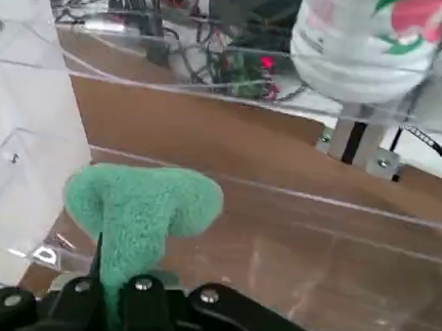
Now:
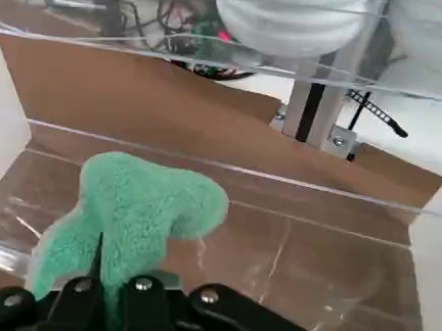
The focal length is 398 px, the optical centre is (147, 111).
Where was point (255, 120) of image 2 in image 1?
[300, 142]
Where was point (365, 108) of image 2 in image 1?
[408, 131]
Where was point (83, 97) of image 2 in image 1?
[135, 121]
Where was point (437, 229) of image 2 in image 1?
out of view
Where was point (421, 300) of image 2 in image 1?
out of view
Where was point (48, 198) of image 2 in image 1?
hidden
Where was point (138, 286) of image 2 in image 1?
on the gripper
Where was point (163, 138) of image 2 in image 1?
[214, 160]
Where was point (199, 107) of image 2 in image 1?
[245, 131]
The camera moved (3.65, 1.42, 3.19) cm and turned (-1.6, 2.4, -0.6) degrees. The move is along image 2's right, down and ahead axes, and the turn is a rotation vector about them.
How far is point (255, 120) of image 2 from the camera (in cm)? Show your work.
Match in image 1: (300, 142)
Lens distortion: small
With the camera's turn undone = (300, 142) rotated by (1.6, -2.4, 0.6) degrees = (281, 132)
Shift in x = 281 - 255 = 26 px
Pixels from centre = 281 - 147 = 134 px
Depth = (focal length * move right - pixels from centre * move ahead) / shift = (398 * 3.65 - 134 * 3.19) / 26 = (1452.7 - 427.46) / 26 = 1025.24 / 26 = 39.4 cm
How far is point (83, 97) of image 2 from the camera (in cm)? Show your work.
Match in image 1: (135, 121)
Lens distortion: small
With the camera's turn undone = (135, 121) rotated by (1.6, -2.4, 0.6) degrees = (118, 110)
Shift in x = 118 - 83 = 35 px
Pixels from centre = 118 - 147 = -29 px
Depth = (focal length * move right - pixels from centre * move ahead) / shift = (398 * 3.65 - (-29) * 3.19) / 35 = (1452.7 - (-92.51)) / 35 = 1545.21 / 35 = 44.1 cm
